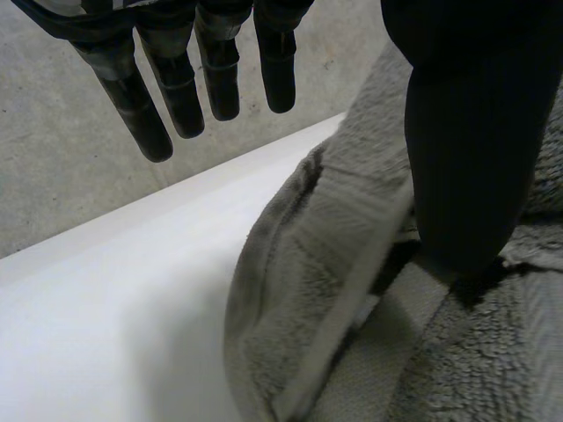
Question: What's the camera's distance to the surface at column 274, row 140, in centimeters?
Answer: Approximately 69.8 cm

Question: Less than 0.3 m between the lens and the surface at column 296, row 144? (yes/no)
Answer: No

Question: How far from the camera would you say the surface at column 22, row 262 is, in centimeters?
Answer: Approximately 42.7 cm

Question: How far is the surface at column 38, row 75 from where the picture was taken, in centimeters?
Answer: Approximately 47.5 cm

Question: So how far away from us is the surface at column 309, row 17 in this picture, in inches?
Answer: Approximately 27.4 in

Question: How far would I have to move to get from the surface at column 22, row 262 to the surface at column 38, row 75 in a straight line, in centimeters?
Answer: Approximately 25.8 cm

